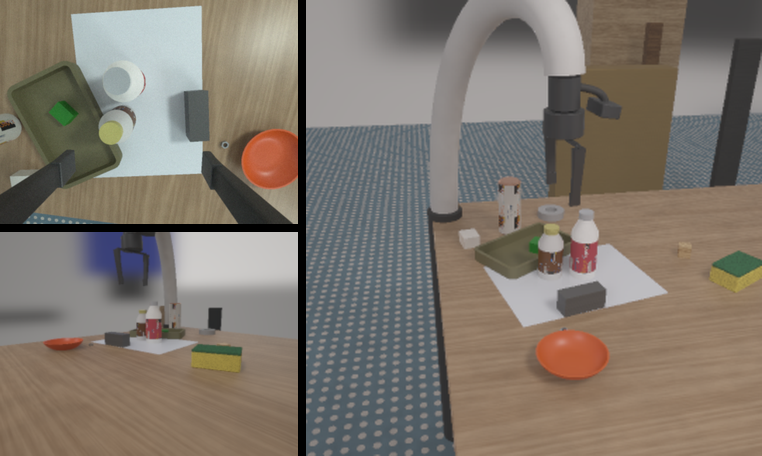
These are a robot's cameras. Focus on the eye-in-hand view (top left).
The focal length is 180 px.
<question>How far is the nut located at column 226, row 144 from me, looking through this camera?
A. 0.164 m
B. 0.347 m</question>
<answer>B.</answer>
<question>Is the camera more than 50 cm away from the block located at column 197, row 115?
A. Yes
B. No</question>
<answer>B.</answer>
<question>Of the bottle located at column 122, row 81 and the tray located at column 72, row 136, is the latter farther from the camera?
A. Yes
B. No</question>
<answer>A.</answer>
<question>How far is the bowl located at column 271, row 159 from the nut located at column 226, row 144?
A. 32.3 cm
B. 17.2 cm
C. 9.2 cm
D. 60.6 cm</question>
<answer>C.</answer>
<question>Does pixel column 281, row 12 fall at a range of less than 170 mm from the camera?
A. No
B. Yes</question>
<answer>A.</answer>
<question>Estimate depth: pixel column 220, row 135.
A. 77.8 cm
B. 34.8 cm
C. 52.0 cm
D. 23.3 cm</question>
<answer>B.</answer>
